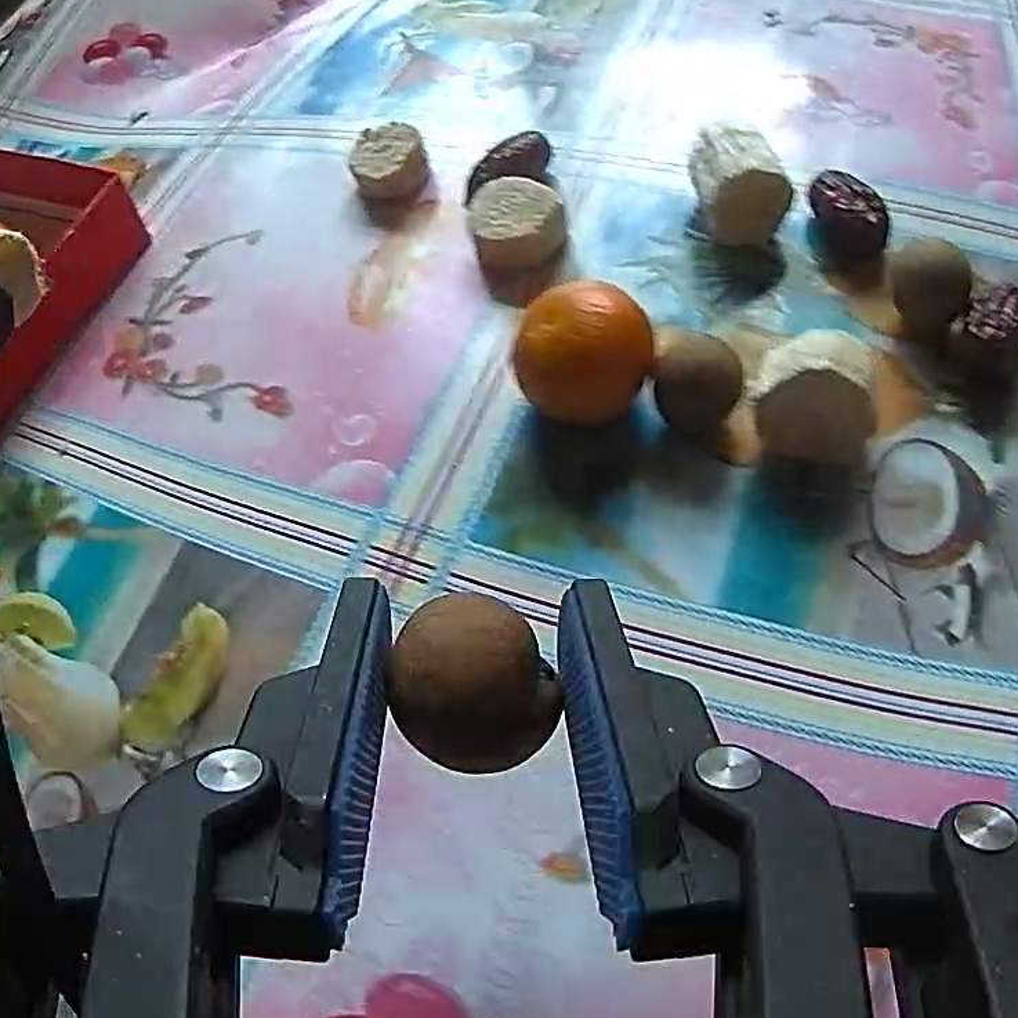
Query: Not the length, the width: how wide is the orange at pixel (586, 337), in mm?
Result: ~31mm
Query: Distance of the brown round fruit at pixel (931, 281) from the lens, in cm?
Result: ~18.5cm
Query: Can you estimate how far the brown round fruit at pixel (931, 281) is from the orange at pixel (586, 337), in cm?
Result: ~9.0cm
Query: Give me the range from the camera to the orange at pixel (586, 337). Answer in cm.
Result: ~18.3cm
